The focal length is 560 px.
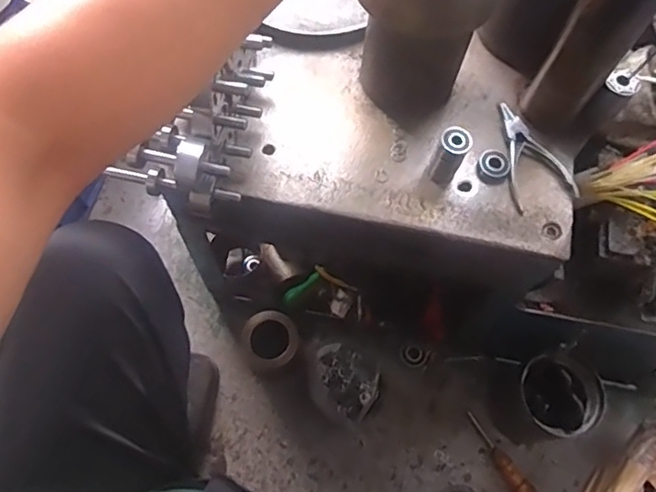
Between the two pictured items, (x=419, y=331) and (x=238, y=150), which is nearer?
(x=238, y=150)

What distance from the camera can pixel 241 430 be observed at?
0.93m

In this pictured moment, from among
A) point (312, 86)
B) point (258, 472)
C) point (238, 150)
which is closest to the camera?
point (238, 150)

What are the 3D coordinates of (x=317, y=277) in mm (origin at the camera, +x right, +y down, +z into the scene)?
(-19, 55, 987)

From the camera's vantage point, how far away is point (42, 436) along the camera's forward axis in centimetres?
52.7

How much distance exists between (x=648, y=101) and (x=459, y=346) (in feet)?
1.55

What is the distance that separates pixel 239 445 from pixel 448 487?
0.34 m

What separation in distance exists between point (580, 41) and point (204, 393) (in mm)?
735

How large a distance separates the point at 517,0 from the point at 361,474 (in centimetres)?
72.7

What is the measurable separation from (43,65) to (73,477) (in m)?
0.42

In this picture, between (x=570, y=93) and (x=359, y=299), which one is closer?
(x=570, y=93)

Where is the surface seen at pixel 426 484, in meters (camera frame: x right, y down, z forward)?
(0.157, 0.382, 0.914)

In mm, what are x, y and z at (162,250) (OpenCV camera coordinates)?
(-312, 8, 1046)

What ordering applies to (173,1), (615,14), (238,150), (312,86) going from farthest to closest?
(312,86)
(238,150)
(615,14)
(173,1)

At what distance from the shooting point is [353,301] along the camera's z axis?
3.274ft

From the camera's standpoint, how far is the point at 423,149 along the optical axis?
638mm

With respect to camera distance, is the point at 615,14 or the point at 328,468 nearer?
the point at 615,14

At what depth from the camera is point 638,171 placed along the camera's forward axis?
0.68 metres

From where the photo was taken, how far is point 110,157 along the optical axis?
329 millimetres

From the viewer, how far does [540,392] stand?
854 mm

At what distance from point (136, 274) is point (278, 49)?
0.34 metres

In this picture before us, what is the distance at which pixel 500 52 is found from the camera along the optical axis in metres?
0.70

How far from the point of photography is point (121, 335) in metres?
0.53
